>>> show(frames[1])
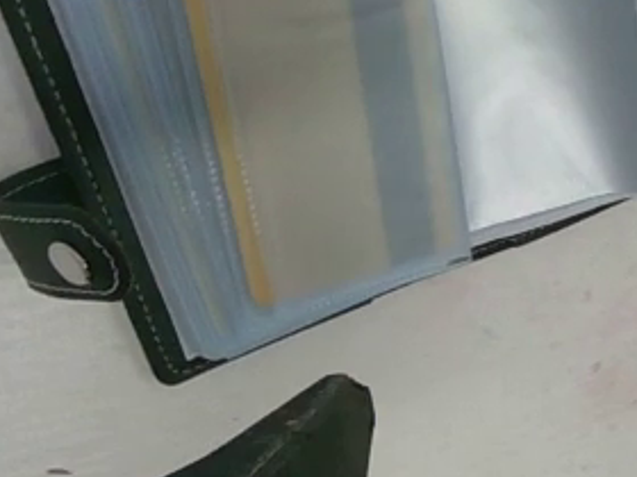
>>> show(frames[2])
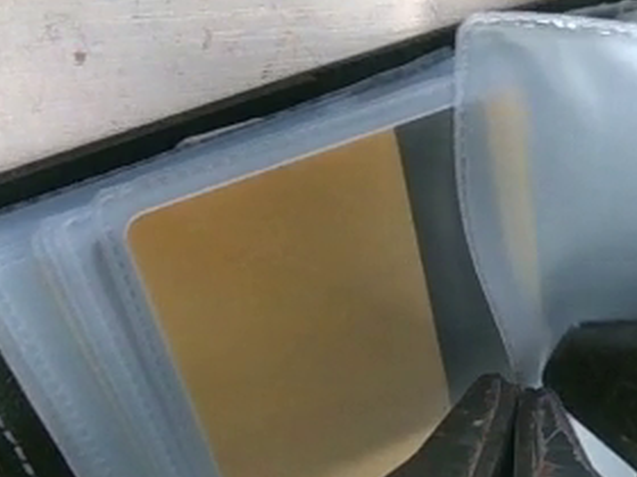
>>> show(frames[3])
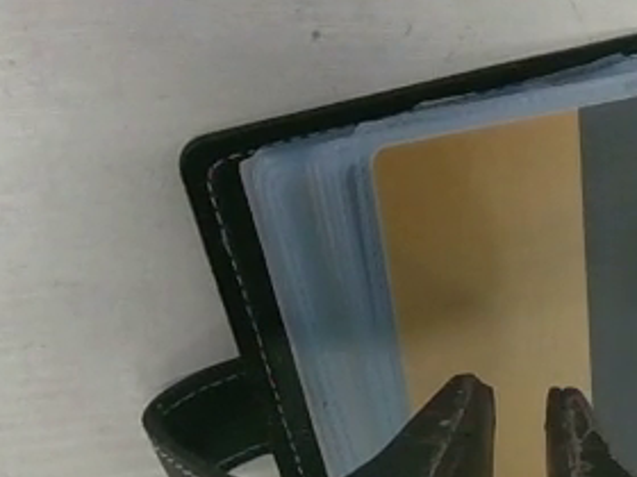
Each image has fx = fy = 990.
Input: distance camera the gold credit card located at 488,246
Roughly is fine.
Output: 17 cm
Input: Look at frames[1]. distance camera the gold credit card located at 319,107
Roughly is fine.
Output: 24 cm
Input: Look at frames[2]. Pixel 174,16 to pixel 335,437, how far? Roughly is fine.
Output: 7 cm
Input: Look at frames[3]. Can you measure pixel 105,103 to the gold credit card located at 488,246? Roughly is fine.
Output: 6 cm
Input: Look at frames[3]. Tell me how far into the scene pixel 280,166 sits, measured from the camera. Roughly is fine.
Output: 16 cm
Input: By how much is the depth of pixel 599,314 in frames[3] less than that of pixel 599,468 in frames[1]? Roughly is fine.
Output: 15 cm
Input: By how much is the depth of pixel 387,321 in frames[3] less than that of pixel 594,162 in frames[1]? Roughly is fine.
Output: 9 cm
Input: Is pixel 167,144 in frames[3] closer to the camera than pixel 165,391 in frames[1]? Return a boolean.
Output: true
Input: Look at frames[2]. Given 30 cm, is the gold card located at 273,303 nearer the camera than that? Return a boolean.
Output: true
